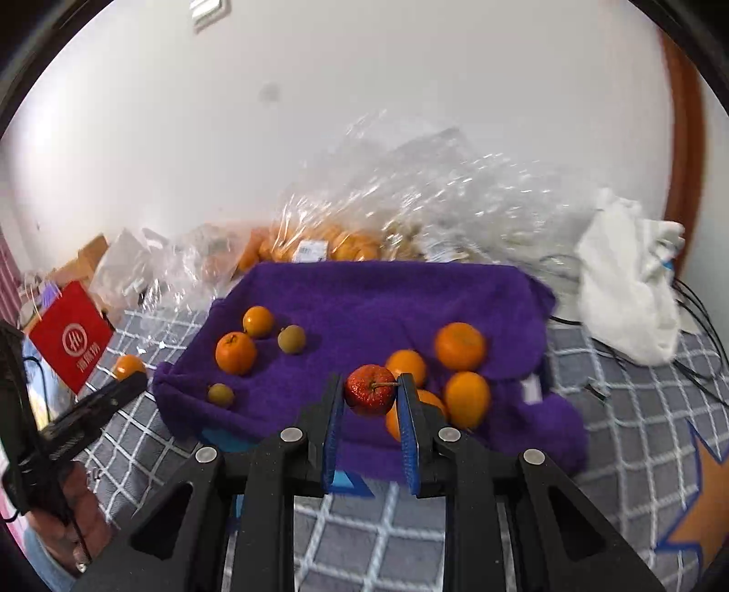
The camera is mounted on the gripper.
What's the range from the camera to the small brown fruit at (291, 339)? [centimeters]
Maybe 25.5cm.
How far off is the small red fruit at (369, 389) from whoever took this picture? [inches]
I'd estimate 4.0in.
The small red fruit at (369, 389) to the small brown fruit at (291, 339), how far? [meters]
The distance is about 0.169m.
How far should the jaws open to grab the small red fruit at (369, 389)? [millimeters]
About 20mm, judging by the image.
